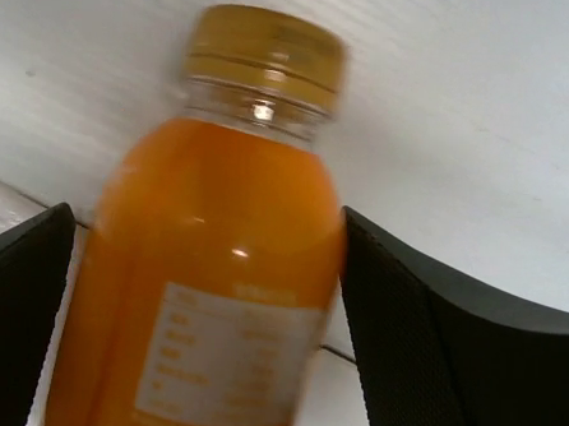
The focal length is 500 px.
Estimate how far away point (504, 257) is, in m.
0.16
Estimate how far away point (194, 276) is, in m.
0.10
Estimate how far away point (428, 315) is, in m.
0.08
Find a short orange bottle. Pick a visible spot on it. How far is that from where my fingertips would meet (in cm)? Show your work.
Where the fingertips would meet: at (203, 217), depth: about 14.9 cm
Short orange bottle: at (213, 271), depth: about 10.0 cm
Forward = object depth - fingertip depth = 10.0 - 14.9 = -4.9 cm
Right of the fingertips: about 0.4 cm
Down from the fingertips: about 0.5 cm
Straight-line distance = sqrt(forward^2 + right^2 + down^2) = sqrt((-4.9)^2 + 0.4^2 + 0.5^2) = 4.9 cm
